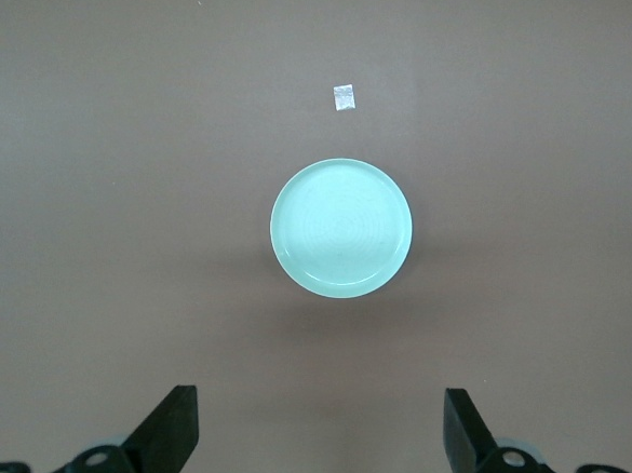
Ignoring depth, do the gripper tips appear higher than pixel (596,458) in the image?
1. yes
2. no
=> 1
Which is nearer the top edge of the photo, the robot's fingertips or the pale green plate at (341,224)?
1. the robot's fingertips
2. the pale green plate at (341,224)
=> 2
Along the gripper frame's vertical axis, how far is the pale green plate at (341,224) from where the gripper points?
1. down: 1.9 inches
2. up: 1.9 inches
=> 2
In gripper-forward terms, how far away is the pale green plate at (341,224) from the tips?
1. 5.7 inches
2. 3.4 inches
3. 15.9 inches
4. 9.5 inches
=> 3
